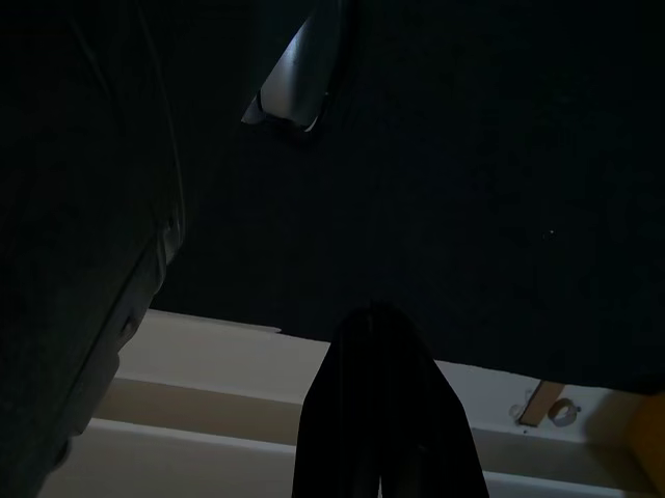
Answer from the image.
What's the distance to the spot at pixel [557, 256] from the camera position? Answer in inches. About 23.9 inches
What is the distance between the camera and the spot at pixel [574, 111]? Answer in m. About 0.530 meters
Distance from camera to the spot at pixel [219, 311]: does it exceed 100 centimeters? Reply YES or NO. NO
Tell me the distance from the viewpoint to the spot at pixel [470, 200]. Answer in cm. About 57.9 centimeters
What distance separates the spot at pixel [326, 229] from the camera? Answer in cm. About 60.1 centimeters
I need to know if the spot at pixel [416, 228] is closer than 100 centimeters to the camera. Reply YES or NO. YES
